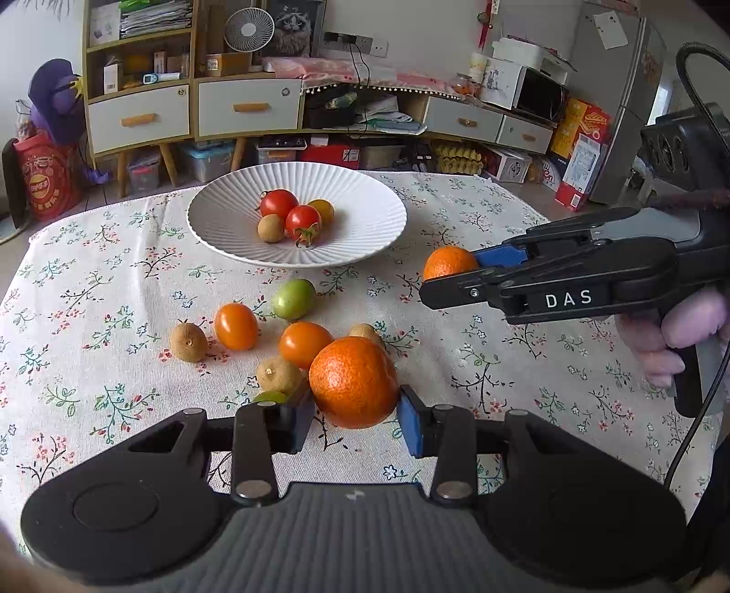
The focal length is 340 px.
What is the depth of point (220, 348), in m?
0.226
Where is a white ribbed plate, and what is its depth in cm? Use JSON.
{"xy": [224, 217], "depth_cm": 30.2}
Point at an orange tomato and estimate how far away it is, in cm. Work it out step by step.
Location: (237, 326)
Endpoints: (236, 303), (236, 350)
Size in the image = 350 - 303 = 47 px
Real size ≈ 3.2 cm
Distance = focal length · real size / size in the image = 340 · 3.2 / 47 = 23.1 cm
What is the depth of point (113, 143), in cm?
80.3
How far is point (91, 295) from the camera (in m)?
0.236
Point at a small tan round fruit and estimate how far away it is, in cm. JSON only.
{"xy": [188, 342], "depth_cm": 20.1}
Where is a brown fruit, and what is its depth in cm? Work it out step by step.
Location: (277, 373)
Endpoints: (276, 391), (282, 357)
Size in the image = √((282 - 276)² + (391 - 357)²) = 35 px
Real size ≈ 2.0 cm
Distance = focal length · real size / size in the image = 340 · 2.0 / 35 = 19.4 cm
